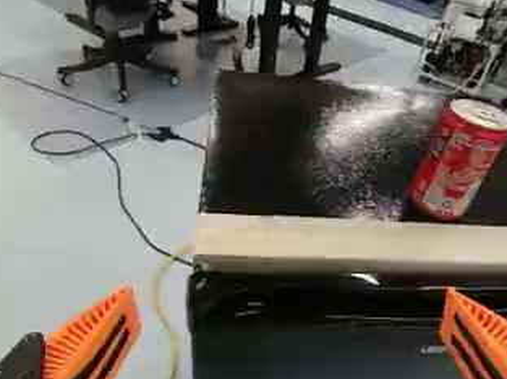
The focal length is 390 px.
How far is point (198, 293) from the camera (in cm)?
31.3
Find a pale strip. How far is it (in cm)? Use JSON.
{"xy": [404, 245], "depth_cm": 35.3}
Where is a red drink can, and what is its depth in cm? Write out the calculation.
Position in the image: (460, 159)
Edge pixels: (430, 142), (485, 175)
Apparent size = sqrt((485 - 430)^2 + (175 - 142)^2) = 64 px
True size: about 5.7 cm
Distance = focal length * true size / apparent size = 390 * 5.7 / 64 = 34.7 cm
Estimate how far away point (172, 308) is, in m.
1.16
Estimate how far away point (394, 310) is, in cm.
32.7
